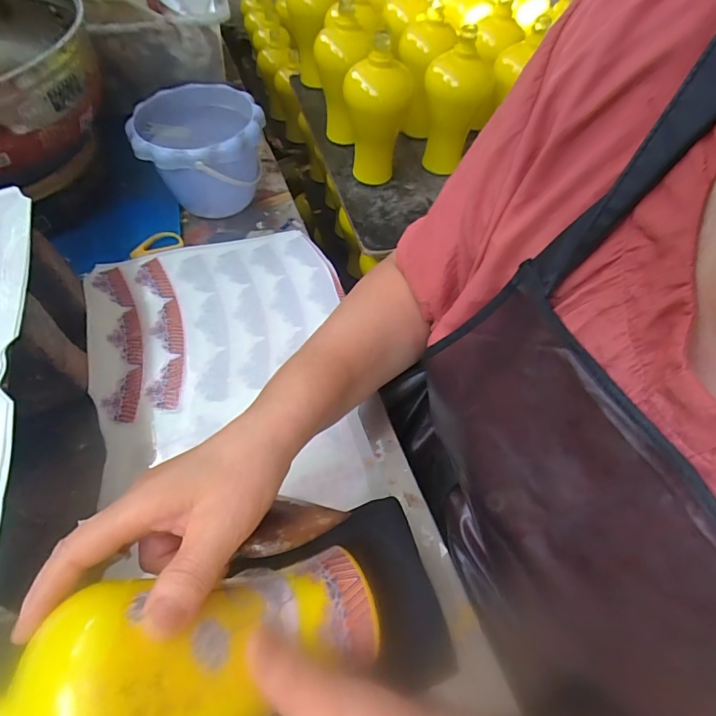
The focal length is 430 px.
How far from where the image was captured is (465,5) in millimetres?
788

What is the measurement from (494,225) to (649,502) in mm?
165

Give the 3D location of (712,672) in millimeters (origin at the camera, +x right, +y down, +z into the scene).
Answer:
(158, 140, 190)

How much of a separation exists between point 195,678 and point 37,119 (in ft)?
1.661

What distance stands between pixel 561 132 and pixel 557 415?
5.62 inches

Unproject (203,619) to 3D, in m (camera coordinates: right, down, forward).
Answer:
(-0.074, 0.126, 0.204)

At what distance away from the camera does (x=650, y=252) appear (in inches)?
7.58

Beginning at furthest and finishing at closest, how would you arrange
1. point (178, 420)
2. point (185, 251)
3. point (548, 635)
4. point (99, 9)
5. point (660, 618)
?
point (99, 9) → point (185, 251) → point (178, 420) → point (548, 635) → point (660, 618)

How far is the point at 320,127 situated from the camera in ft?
2.964

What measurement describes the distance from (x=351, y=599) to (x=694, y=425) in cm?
19.3

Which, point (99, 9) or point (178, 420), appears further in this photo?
point (99, 9)

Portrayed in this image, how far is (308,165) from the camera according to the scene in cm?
118.3

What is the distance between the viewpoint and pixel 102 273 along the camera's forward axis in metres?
0.507

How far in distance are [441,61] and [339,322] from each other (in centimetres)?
54.1

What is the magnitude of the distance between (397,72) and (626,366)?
22.81 inches

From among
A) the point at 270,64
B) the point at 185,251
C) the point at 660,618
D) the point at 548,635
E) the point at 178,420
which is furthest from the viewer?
the point at 270,64

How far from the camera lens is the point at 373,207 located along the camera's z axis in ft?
2.326

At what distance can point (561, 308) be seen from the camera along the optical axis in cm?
22.3

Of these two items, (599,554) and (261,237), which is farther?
(261,237)

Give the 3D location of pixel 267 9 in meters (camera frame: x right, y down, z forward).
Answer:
(-0.321, -1.234, 1.509)

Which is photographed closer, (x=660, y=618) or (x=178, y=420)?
(x=660, y=618)

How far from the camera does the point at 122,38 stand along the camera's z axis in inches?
23.65

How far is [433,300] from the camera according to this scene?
1.111 feet
